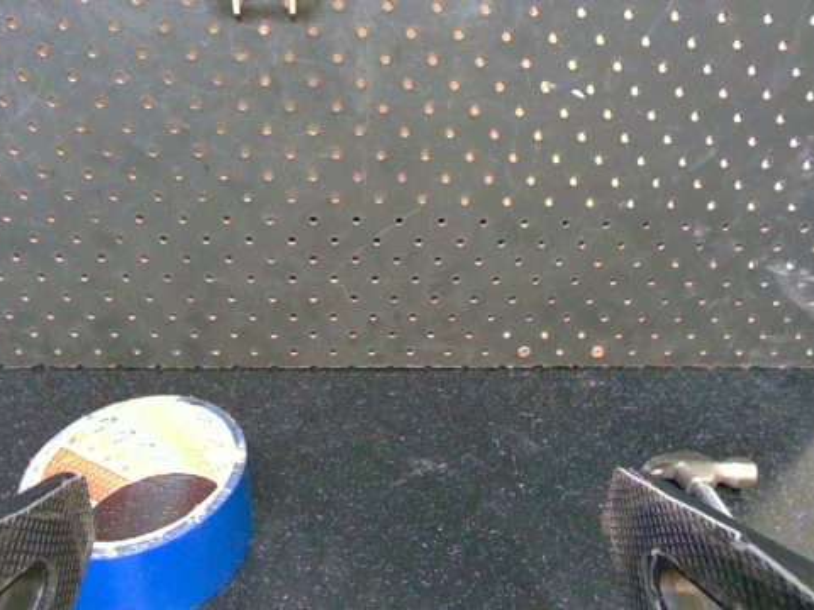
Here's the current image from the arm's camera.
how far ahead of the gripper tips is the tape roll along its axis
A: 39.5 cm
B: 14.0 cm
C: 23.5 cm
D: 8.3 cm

B

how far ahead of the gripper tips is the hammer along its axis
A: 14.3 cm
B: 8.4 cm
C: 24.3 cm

A

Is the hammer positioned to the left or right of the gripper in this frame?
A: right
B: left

A

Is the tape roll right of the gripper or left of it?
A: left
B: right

A

